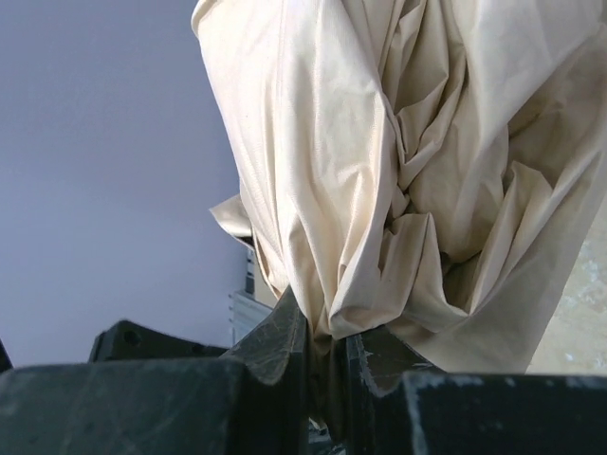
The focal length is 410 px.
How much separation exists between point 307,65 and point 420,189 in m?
0.052

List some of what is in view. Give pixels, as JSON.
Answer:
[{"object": "fabric", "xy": [414, 171]}]

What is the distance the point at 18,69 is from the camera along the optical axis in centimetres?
59.8

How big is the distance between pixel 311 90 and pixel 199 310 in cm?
82.2

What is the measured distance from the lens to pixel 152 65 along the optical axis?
71.4 centimetres

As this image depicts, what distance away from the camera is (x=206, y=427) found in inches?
1.37

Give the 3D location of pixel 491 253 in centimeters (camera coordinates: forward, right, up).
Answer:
(13.4, 6.3, -0.9)

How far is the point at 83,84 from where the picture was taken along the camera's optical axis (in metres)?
0.653

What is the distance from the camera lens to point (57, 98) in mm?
634

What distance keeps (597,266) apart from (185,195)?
66.7cm

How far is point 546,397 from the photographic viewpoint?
33mm

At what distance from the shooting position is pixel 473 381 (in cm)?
3.4

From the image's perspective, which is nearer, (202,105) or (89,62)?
(89,62)

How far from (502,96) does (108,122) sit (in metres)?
0.689

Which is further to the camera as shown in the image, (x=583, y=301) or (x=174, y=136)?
(x=174, y=136)

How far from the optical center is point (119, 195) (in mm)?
720

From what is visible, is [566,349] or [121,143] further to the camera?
[121,143]

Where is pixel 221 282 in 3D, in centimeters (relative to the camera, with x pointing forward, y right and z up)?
(89.7, -17.5, -11.9)
